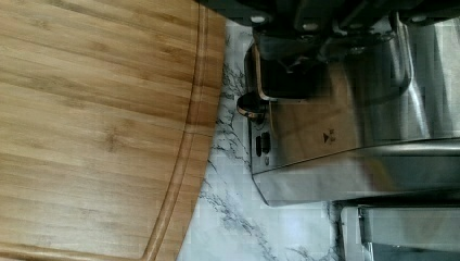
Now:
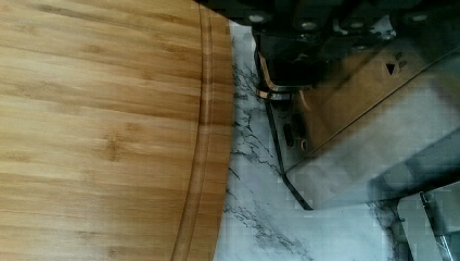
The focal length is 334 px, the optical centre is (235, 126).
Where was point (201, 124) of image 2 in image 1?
[188, 123]
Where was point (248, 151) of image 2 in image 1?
[228, 147]
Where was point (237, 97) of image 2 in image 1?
[224, 96]
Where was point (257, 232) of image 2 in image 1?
[225, 216]
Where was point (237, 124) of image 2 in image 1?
[221, 121]
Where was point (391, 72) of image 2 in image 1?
[326, 140]
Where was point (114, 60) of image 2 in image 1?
[116, 59]
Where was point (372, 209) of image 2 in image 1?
[325, 205]
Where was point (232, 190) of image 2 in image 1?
[209, 180]
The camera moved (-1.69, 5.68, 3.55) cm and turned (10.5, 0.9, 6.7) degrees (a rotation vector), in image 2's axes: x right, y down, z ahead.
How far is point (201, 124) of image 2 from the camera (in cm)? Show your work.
Match in image 1: (188, 123)
Lens distortion: small
With the camera's turn undone = (188, 123) rotated by (-10.5, -0.9, -6.7) degrees = (185, 191)
Shift in y = 191 − 124 = 67 px
Pixels from centre = 191 − 126 = 65 px
Depth = (focal length × move down − pixels from centre × move ahead) / shift = (334 × 5.68 − 65 × 3.55) / 67 = (1897.12 − 230.75) / 67 = 1666.37 / 67 = 24.9 cm
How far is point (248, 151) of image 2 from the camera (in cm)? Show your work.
Match in image 1: (228, 147)
Lens distortion: small
With the camera's turn undone = (228, 147) rotated by (-10.5, -0.9, -6.7) degrees = (229, 211)
Shift in y = 211 − 151 = 60 px
Pixels from centre = 211 − 126 = 85 px
Depth = (focal length × move down − pixels from centre × move ahead) / shift = (334 × 5.68 − 85 × 3.55) / 60 = (1897.12 − 301.75) / 60 = 1595.37 / 60 = 26.6 cm
